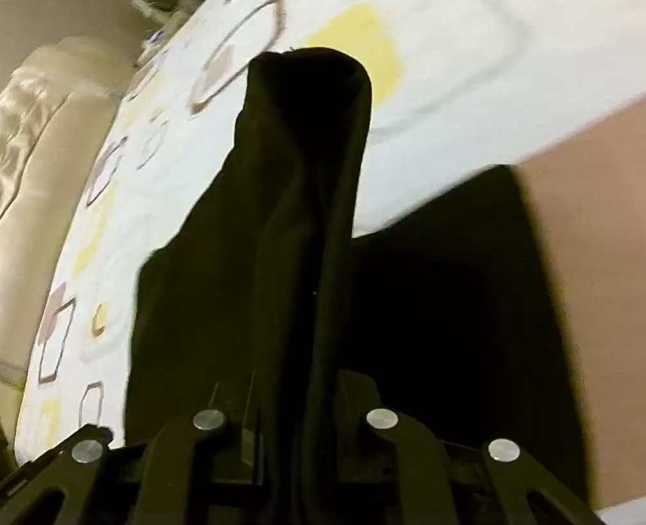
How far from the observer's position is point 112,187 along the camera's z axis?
91.4 centimetres

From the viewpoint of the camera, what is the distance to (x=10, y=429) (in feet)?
2.652

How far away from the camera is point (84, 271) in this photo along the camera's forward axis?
0.798 metres

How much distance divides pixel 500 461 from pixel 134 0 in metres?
2.947

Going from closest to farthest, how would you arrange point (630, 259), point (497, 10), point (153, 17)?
point (630, 259) < point (497, 10) < point (153, 17)

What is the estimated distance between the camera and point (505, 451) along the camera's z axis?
7.2 cm

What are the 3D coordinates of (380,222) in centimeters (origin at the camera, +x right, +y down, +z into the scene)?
(3.8, -2.6, 25.7)

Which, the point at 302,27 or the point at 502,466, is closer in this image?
the point at 502,466

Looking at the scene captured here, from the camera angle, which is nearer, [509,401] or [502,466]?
[502,466]

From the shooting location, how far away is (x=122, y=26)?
6.678 feet

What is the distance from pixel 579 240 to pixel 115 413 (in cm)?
50.8

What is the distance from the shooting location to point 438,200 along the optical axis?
22.4 cm

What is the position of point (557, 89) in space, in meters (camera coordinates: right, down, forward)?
(0.145, -0.102, 0.192)

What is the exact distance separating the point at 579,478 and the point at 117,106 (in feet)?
6.216

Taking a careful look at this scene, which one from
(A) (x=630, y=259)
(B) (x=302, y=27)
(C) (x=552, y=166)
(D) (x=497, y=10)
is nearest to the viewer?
(A) (x=630, y=259)

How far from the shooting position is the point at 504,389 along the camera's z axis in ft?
0.515

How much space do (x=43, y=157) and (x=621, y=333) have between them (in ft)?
5.489

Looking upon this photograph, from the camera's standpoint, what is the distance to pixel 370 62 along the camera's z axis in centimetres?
33.4

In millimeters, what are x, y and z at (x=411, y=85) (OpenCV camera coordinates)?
(72, -139, 284)

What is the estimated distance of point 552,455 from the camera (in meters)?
0.131

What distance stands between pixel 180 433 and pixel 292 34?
548 millimetres

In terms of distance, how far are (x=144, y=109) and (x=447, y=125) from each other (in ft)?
3.574

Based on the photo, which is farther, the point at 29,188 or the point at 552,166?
the point at 29,188
